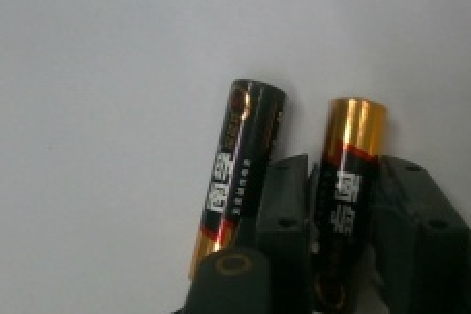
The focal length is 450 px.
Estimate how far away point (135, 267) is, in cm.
11.8
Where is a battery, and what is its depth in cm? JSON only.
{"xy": [356, 124], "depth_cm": 9.1}
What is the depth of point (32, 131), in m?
0.12
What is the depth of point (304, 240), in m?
0.07
